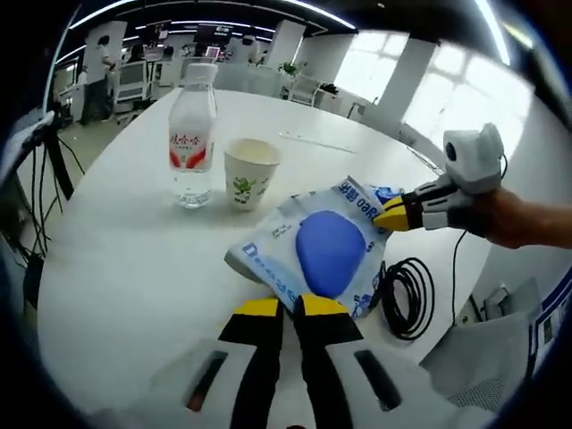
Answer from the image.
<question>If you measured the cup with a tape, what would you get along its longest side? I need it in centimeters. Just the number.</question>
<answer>9.4</answer>
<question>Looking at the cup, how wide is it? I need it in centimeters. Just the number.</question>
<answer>6.0</answer>
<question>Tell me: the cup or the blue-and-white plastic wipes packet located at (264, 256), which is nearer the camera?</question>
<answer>blue-and-white plastic wipes packet</answer>
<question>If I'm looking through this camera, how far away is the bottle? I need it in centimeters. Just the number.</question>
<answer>14.5</answer>
